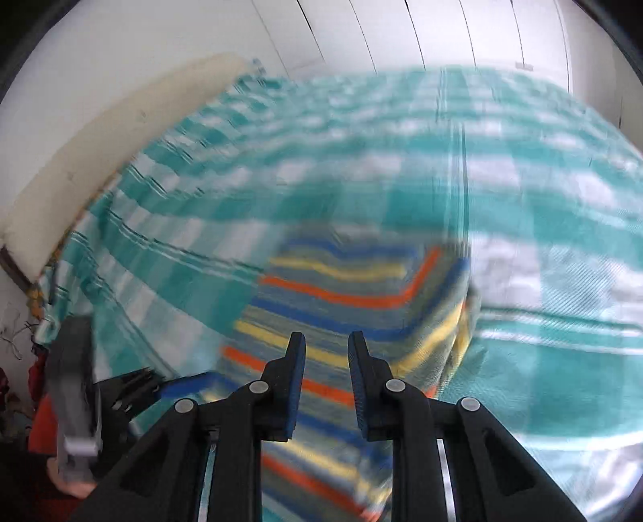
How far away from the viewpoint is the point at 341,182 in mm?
328

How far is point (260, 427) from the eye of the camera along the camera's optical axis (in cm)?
6.3

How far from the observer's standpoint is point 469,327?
0.155 meters

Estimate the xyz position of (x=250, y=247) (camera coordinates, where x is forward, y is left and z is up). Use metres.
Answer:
(0.310, 0.098, 0.037)

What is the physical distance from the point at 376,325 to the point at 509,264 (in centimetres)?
12.6

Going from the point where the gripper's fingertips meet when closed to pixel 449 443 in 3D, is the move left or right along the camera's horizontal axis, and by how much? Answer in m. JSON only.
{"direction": "right", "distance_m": 0.036}

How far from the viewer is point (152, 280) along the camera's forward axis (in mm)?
361

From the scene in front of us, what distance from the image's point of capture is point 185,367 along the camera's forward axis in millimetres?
222

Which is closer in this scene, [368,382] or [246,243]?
[368,382]

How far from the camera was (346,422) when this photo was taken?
14.8cm

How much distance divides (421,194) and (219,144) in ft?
2.596

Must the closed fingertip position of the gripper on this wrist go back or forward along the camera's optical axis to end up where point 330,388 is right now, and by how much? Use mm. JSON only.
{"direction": "forward", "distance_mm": 39}

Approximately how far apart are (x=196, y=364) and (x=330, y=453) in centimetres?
16.5

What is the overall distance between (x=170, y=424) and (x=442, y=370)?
0.157m

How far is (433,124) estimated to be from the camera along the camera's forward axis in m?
0.366

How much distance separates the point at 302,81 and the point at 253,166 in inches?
49.10

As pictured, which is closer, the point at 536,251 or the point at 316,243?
the point at 536,251

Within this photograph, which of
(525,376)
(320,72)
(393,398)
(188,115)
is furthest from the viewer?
(320,72)

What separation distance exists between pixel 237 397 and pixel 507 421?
15.7cm

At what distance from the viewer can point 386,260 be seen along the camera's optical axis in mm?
220

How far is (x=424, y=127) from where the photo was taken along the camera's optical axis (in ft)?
1.212

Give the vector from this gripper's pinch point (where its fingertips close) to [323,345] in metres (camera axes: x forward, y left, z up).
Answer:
(0.063, 0.003, -0.018)

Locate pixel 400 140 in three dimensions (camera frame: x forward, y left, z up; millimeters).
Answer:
(359, -126, 230)

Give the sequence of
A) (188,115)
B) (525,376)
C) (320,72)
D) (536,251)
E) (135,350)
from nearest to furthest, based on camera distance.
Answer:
(525,376)
(536,251)
(135,350)
(188,115)
(320,72)

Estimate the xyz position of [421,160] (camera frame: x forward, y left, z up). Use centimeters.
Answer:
(30.0, -13.4, 16.3)

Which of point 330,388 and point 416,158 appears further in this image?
point 416,158

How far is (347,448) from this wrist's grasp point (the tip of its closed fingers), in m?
0.080
